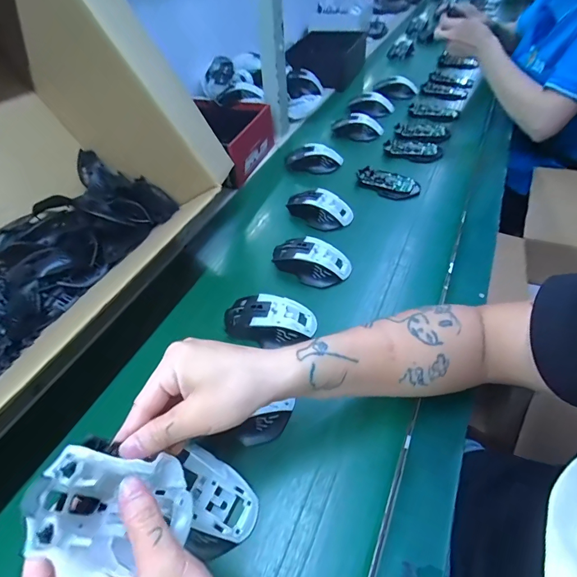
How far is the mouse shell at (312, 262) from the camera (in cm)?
51.8
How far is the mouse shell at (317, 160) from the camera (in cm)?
70.6
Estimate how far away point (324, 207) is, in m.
0.579
